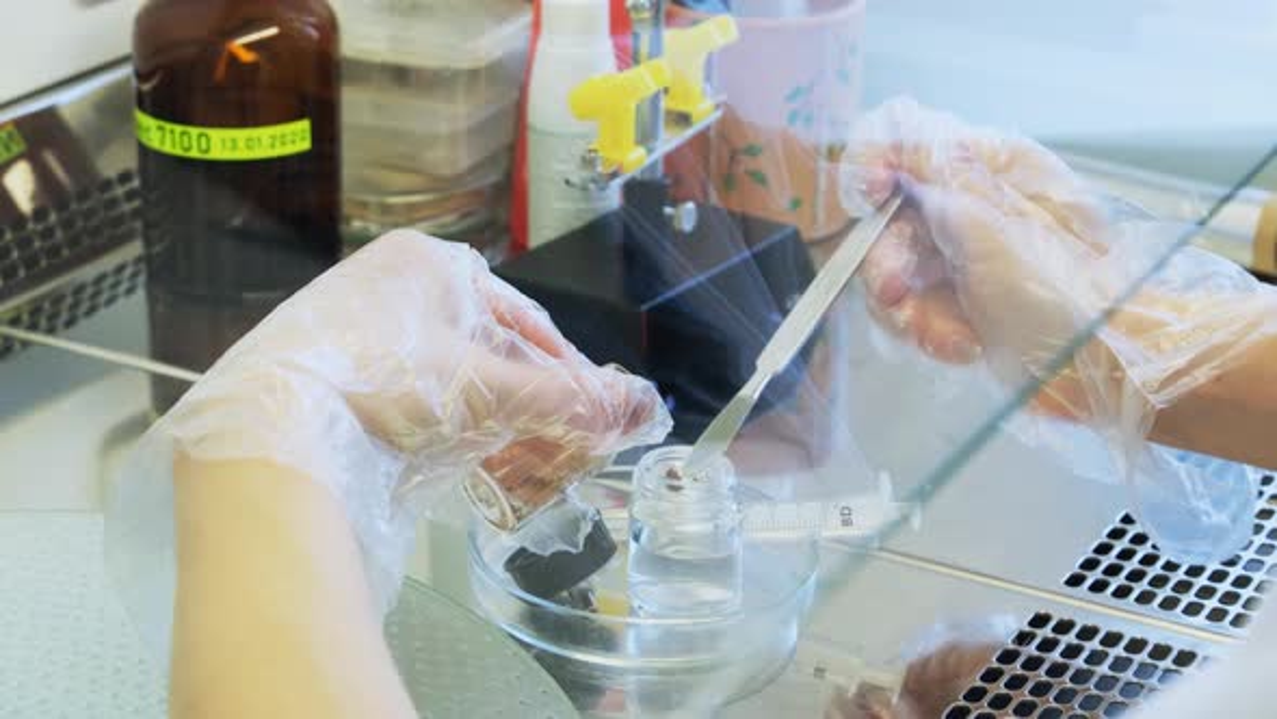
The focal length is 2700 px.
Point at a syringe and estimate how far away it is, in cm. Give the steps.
Pixel: (812, 518)
Endpoints: (607, 520), (914, 514)
Apparent size = sqrt((914 - 607)^2 + (520 - 514)^2) = 307 px
True size ≈ 9.3 cm
Distance from the camera = focal length * true size / apparent size = 2700 * 9.3 / 307 = 81.8 cm
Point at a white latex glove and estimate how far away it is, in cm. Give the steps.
Pixel: (382, 406)
Endpoints: (117, 488), (641, 380)
Apparent size = sqrt((641 - 117)^2 + (488 - 380)^2) = 535 px
True size ≈ 14.8 cm
Distance from the camera = focal length * true size / apparent size = 2700 * 14.8 / 535 = 74.7 cm
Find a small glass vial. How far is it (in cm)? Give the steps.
Pixel: (685, 538)
Endpoints: (680, 447), (687, 616)
Apparent size = sqrt((687 - 680)^2 + (616 - 447)^2) = 169 px
True size ≈ 5.0 cm
Distance from the camera = focal length * true size / apparent size = 2700 * 5.0 / 169 = 79.9 cm
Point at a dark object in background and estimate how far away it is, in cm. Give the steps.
Pixel: (672, 297)
Endpoints: (501, 265), (801, 362)
Apparent size = sqrt((801 - 501)^2 + (362 - 265)^2) = 315 px
True size ≈ 11.0 cm
Distance from the camera = focal length * true size / apparent size = 2700 * 11.0 / 315 = 94.3 cm
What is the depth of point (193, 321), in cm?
99.7
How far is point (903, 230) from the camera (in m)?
0.883
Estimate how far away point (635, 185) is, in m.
0.997
